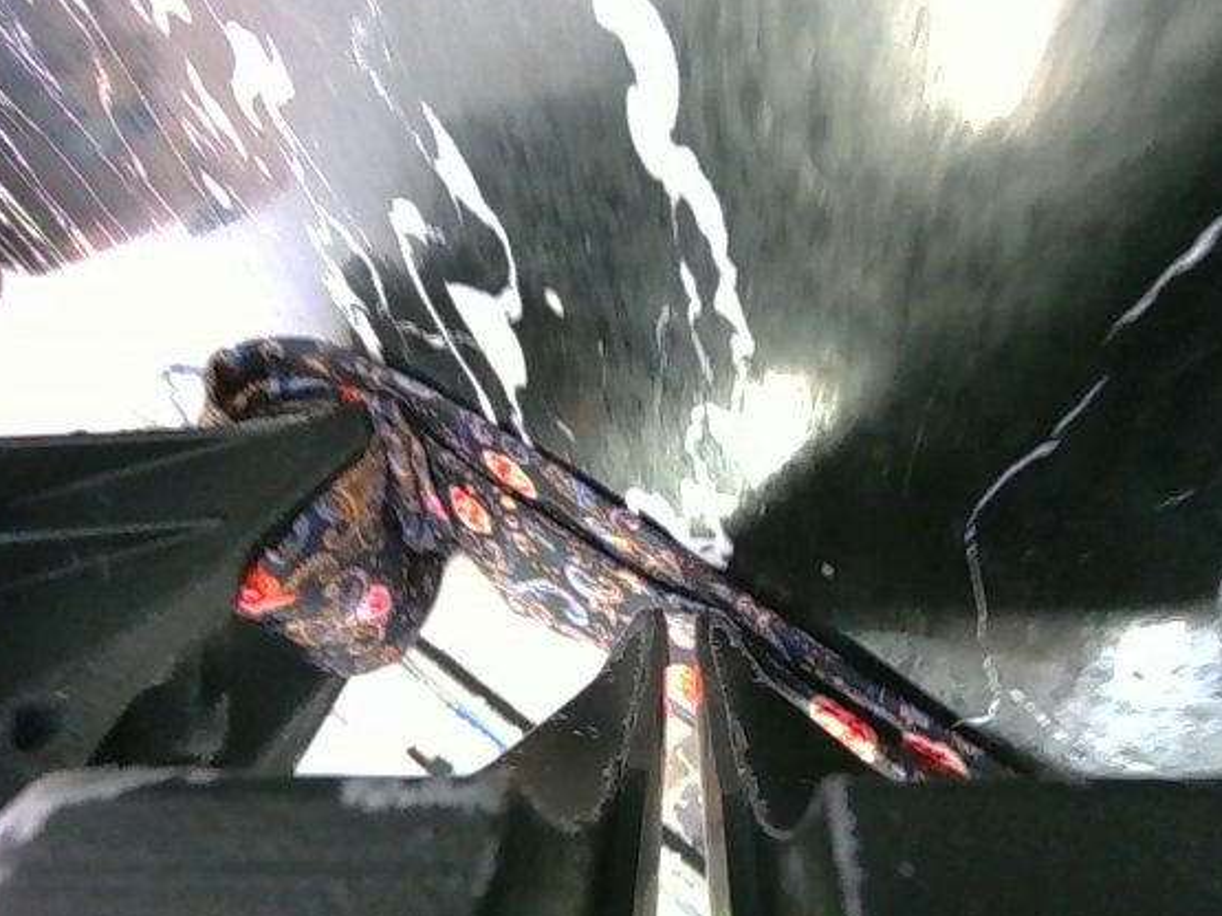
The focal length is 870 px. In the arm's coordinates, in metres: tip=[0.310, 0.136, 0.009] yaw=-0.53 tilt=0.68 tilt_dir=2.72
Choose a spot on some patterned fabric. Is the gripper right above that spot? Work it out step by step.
Patterned fabric: at (445, 483)
Where the gripper would land: (688, 619)
Offset right in the image ≈ -0.065 m
Offset up in the image ≈ -0.011 m, ignoring height (the point only appears above the landing spot because of the viewpoint)
Image right, in the arm's axes = (cos(yaw), sin(yaw)) = (cos(-0.53), sin(-0.53)) = (0.863, -0.506)
Image up, in the arm's axes = (-sin(yaw), cos(yaw)) = (0.506, 0.863)
Move = offset right × image right + offset up × image up = -0.065 × (0.863, -0.506) + (-0.011) × (0.506, 0.863) = (-0.062, 0.023) m
Target = tip + move = (0.310, 0.136) + (-0.062, 0.023) = (0.248, 0.159) m
Length of the move = √((-0.062)² + 0.023²) = 0.066 m
Lined up (within 0.02 m)? 0.066 ≥ 0.02, so no
